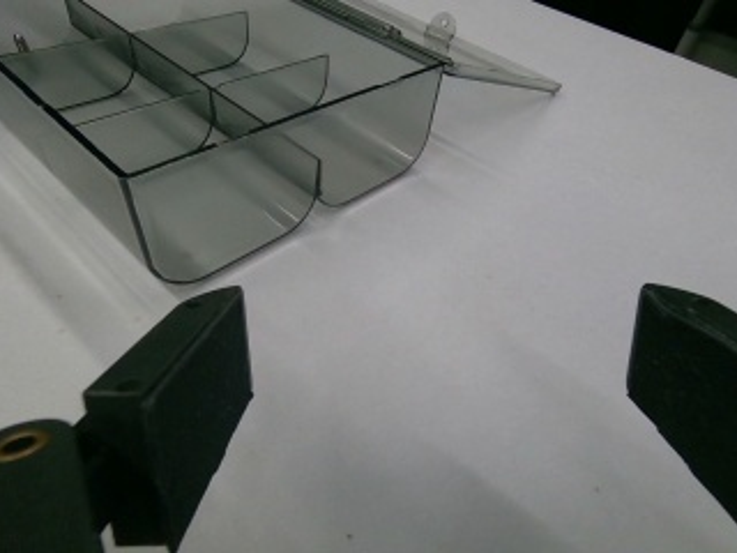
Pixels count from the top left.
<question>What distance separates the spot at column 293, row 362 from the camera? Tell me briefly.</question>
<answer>6 inches or so.</answer>
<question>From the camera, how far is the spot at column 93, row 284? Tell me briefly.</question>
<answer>Maybe 6 inches.</answer>
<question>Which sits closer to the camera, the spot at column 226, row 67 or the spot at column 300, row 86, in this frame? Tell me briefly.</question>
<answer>Closer: the spot at column 300, row 86</answer>
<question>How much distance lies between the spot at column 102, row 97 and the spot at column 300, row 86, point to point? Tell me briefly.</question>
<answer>Around 3 inches, point to point.</answer>
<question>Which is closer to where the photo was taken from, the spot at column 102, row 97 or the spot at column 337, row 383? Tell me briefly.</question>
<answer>the spot at column 337, row 383</answer>
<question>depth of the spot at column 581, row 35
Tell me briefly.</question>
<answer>Close to 14 inches.</answer>
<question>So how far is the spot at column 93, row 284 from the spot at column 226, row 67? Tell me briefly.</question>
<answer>6 inches or so.</answer>
